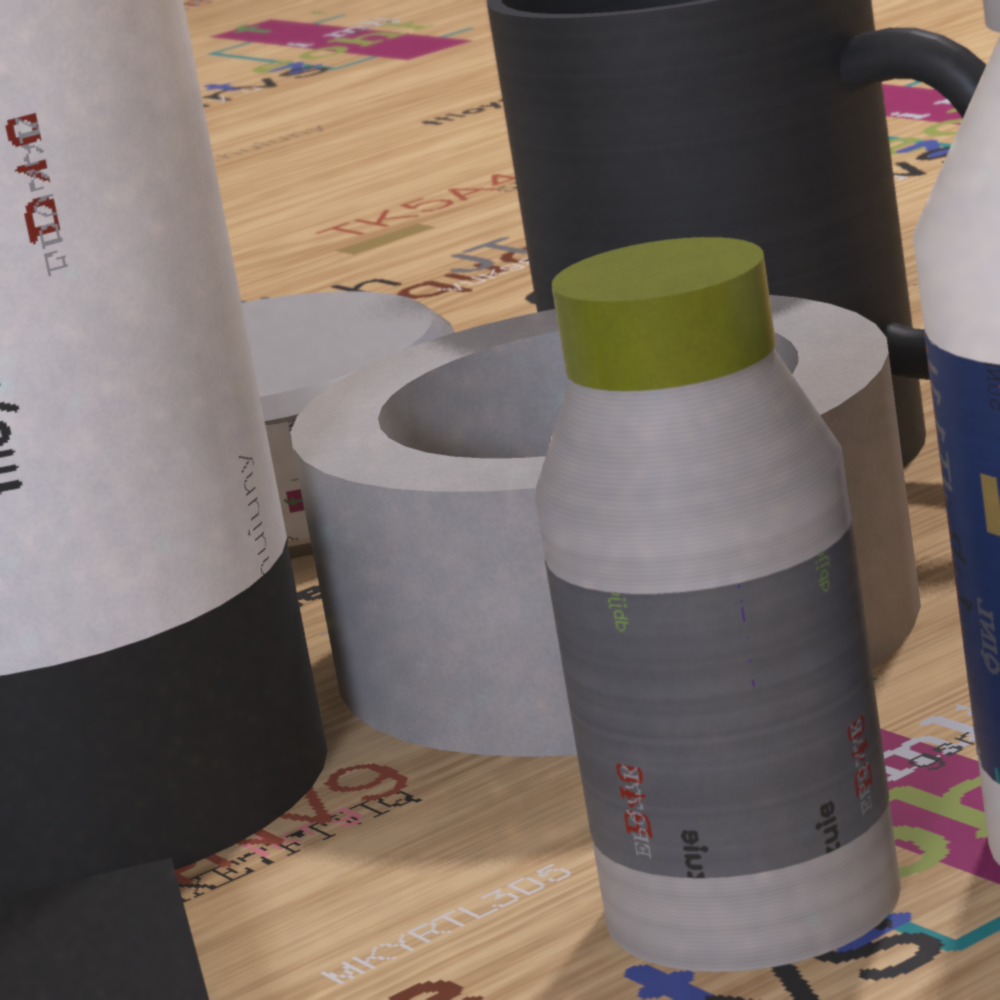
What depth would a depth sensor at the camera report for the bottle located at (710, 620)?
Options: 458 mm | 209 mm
458 mm
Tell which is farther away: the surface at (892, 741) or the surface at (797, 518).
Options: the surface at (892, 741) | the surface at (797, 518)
the surface at (892, 741)
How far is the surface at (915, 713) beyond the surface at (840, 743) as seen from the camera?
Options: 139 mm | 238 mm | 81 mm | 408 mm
81 mm
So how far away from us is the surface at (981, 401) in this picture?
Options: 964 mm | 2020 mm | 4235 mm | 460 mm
460 mm
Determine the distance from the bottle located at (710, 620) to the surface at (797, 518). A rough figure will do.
19 mm
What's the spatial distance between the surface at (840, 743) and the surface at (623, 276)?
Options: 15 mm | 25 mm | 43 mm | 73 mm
73 mm
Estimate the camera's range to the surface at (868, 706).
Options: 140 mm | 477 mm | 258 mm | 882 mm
477 mm
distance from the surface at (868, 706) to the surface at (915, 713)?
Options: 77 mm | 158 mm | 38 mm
77 mm
